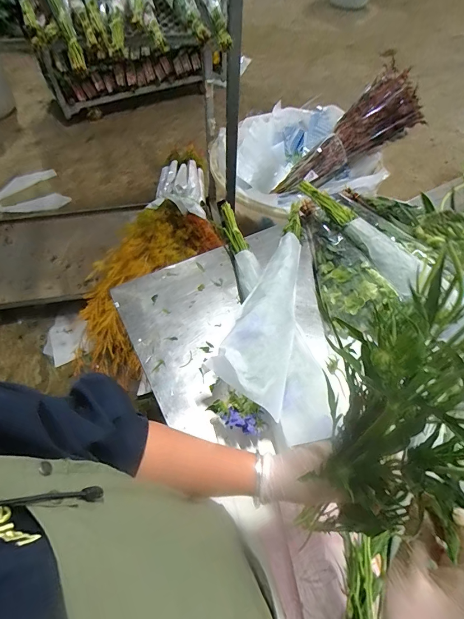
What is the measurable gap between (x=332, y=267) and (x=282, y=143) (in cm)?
96.5

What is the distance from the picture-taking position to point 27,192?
2170 millimetres

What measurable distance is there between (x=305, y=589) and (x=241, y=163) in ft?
4.577

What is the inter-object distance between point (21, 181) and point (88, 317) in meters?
1.444

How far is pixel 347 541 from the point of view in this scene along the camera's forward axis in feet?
1.711

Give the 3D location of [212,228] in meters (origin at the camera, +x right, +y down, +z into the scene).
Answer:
(-0.087, -0.353, 1.486)

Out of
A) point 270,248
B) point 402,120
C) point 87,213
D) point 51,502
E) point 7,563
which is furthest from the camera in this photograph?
point 87,213

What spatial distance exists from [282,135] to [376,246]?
3.162 feet

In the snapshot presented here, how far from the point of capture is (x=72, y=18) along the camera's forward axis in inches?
23.34

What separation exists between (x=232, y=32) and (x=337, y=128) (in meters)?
0.795

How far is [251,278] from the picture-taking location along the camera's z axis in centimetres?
74.3

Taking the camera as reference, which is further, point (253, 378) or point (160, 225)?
point (160, 225)

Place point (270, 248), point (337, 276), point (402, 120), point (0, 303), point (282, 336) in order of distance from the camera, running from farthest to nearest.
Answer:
1. point (0, 303)
2. point (402, 120)
3. point (270, 248)
4. point (337, 276)
5. point (282, 336)

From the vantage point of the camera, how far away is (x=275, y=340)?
2.002 ft

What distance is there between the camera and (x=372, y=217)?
83.6cm

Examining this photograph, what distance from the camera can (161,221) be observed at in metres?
1.352

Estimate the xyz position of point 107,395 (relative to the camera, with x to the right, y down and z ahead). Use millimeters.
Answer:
(-127, 88, 347)

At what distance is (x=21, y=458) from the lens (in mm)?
205

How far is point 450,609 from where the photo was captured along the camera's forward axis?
0.236 m

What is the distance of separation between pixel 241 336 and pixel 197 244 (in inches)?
31.99

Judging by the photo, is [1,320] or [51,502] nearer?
[51,502]

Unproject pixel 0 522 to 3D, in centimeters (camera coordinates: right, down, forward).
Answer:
(-11.7, 10.8, 17.3)

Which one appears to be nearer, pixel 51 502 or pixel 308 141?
pixel 51 502
